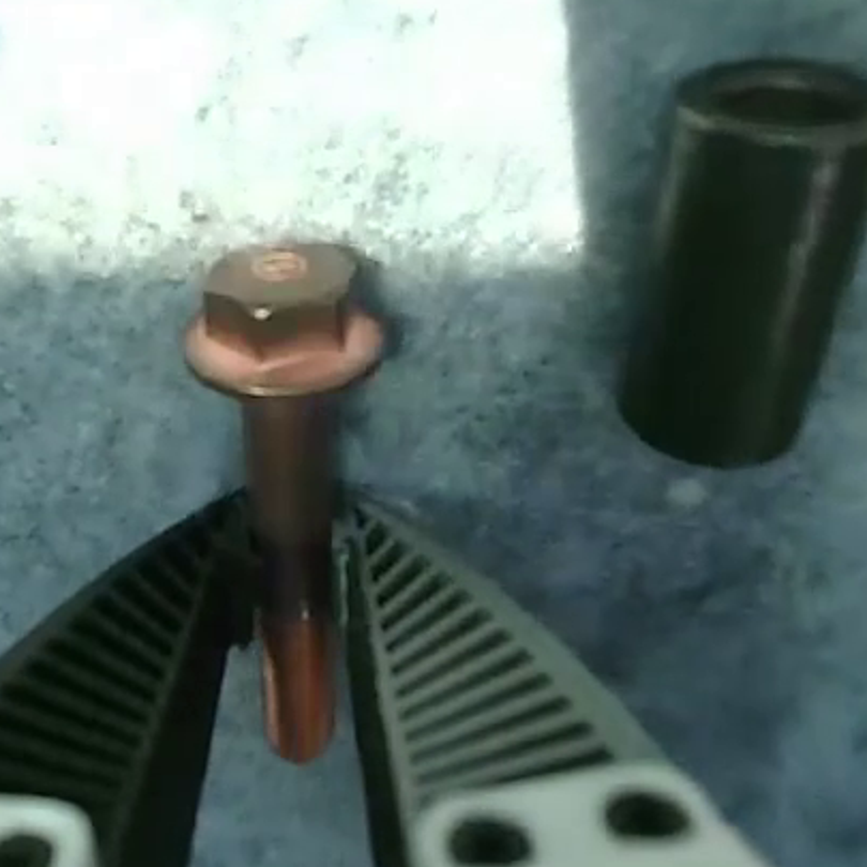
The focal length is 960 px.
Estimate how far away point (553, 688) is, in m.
0.086
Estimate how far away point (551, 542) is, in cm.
12.4
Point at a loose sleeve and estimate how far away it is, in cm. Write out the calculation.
Location: (752, 262)
Edges: (693, 463), (798, 59)
Size in the image = sqrt((798 - 693)**2 + (463 - 59)**2) = 417 px
Real size ~ 3.8 cm
Distance = focal length * real size / size in the image = 960 * 3.8 / 417 = 8.7 cm
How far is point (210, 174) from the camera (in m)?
0.098
